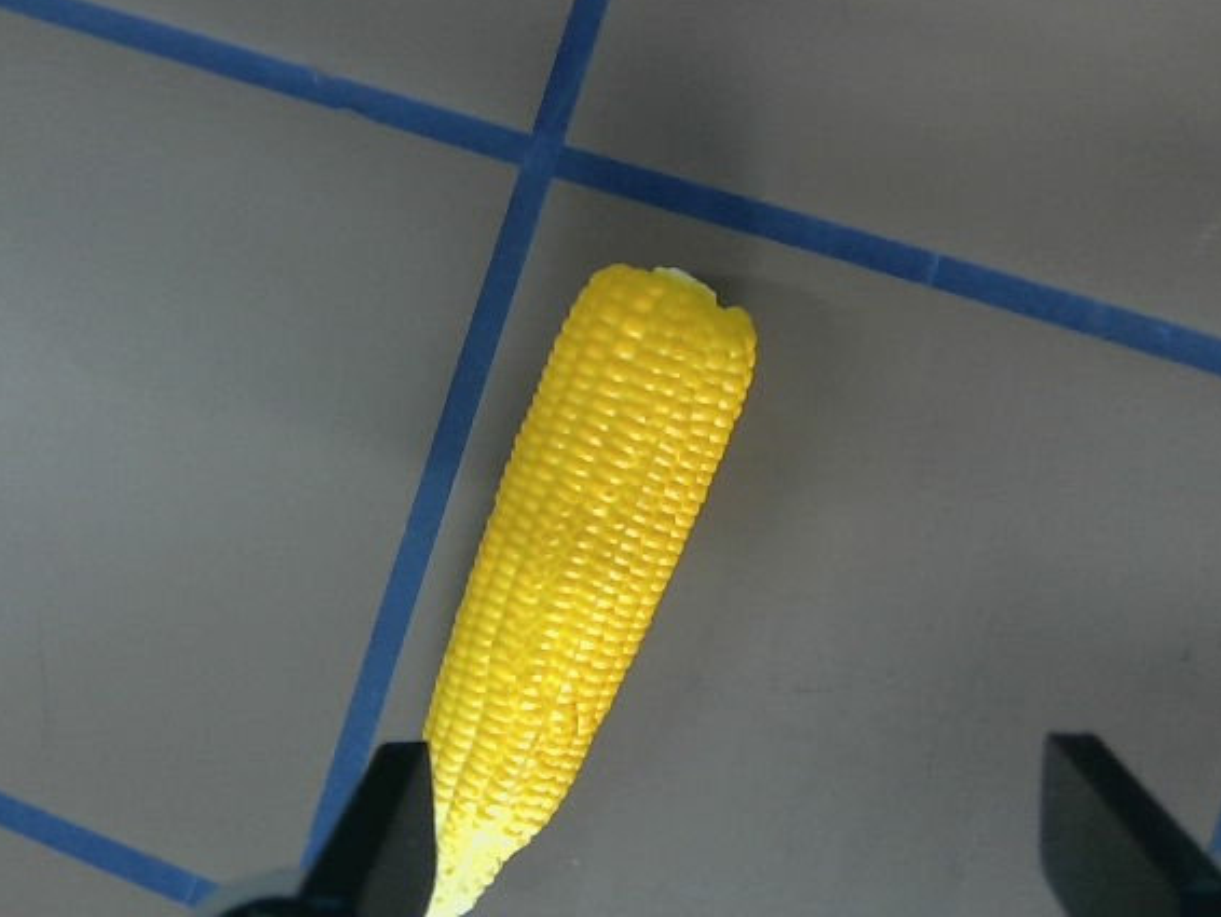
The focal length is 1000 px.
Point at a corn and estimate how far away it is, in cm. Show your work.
Pixel: (624, 436)
Edge pixels: (476, 561), (644, 629)
Size in the image = √((644 − 476)² + (629 − 561)²) = 181 px
Physical size ≈ 4.6 cm
Distance from the camera = focal length × physical size / size in the image = 1000 × 4.6 / 181 = 25.4 cm
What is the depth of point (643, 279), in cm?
24.9
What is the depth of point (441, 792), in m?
0.252
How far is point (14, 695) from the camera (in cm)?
30.4
